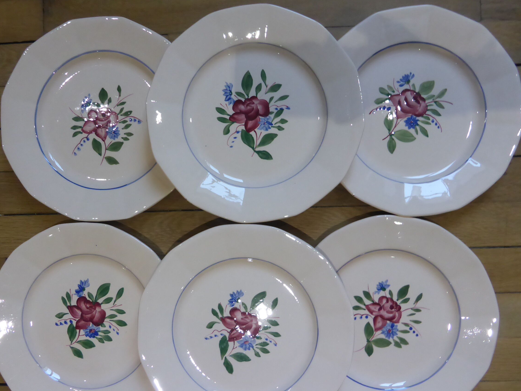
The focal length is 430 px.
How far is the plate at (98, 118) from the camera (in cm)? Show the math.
Opposite edges: (87, 18), (87, 221)
Real size ≈ 24.3 cm
Size in the image = 221 − 18 = 203 px
Distance = focal length × real size ÷ size in the image = 430 × 24.3 ÷ 203 = 51.5 cm
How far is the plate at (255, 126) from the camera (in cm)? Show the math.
Opposite edges: (255, 4), (255, 222)
Real size ≈ 24.6 cm
Size in the image = 222 − 4 = 218 px
Distance = focal length × real size ÷ size in the image = 430 × 24.6 ÷ 218 = 48.5 cm
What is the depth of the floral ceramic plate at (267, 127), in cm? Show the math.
Opposite edges: (254, 4), (254, 222)
Real size ≈ 24.6 cm
Size in the image = 222 − 4 = 218 px
Distance = focal length × real size ÷ size in the image = 430 × 24.6 ÷ 218 = 48.5 cm
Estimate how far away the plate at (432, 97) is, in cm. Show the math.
Opposite edges: (429, 5), (429, 215)
Real size ≈ 24.5 cm
Size in the image = 215 − 5 = 210 px
Distance = focal length × real size ÷ size in the image = 430 × 24.5 ÷ 210 = 50.2 cm
